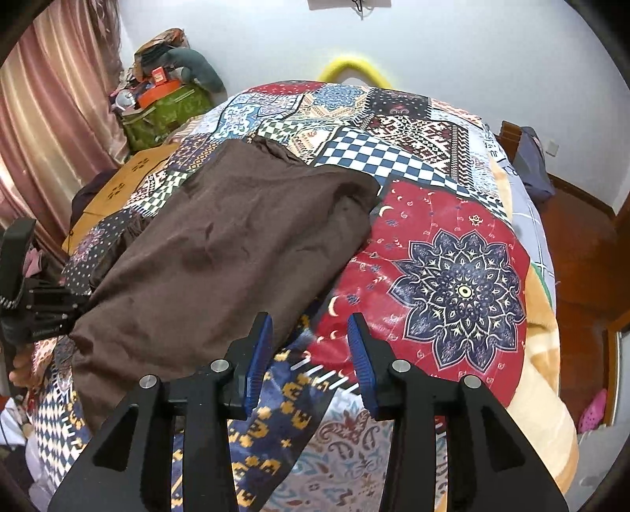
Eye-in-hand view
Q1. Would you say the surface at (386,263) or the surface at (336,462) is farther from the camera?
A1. The surface at (386,263).

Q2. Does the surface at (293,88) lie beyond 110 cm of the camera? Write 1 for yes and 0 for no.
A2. 0

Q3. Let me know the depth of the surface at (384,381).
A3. 6.6 cm.

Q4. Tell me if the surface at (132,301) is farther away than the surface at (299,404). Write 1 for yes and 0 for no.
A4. 1

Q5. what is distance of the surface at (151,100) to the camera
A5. 99.2 cm.

